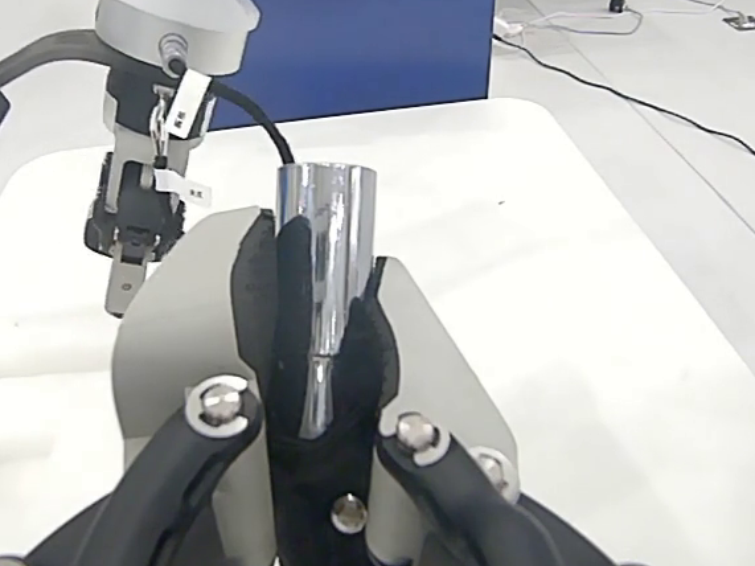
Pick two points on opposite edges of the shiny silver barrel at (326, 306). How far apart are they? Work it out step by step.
Actual size: about 5.2 cm
Edge pixels: (326, 163), (326, 429)
Apparent size = 429 - 163 = 266 px
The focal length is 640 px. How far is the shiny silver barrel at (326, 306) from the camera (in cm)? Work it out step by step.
Distance from the camera = focal length * actual size / apparent size = 640 * 5.2 / 266 = 12.5 cm
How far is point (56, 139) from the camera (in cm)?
205.3
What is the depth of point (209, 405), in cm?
9.1
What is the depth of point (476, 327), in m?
0.457
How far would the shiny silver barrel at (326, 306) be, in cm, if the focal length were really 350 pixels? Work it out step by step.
Distance from the camera = focal length * actual size / apparent size = 350 * 5.2 / 266 = 6.8 cm
